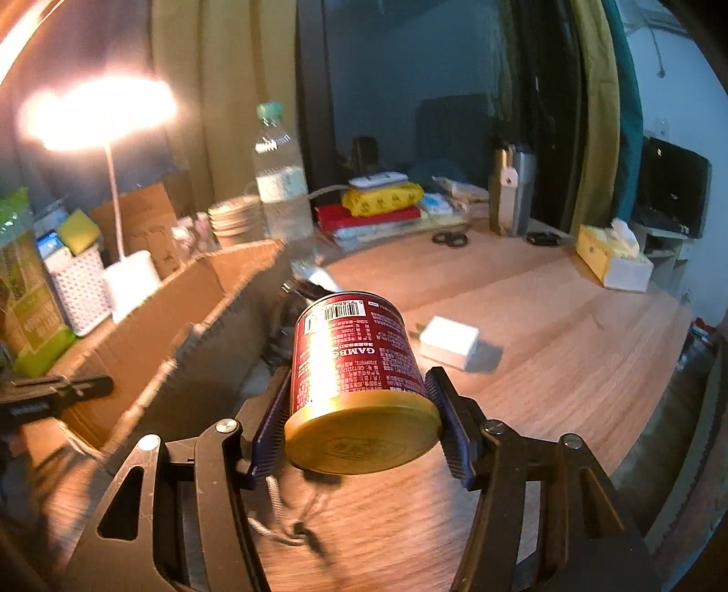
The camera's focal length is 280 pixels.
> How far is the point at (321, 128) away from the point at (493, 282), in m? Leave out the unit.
0.49
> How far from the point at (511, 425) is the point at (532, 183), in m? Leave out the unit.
0.40
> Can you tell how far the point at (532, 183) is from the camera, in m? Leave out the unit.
0.38
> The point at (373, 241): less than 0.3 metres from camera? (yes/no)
No.
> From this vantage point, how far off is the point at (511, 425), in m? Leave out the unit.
0.16
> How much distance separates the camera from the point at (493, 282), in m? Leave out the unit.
0.32
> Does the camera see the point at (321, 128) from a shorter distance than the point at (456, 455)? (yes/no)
No.
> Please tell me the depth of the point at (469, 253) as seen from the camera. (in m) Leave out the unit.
0.39
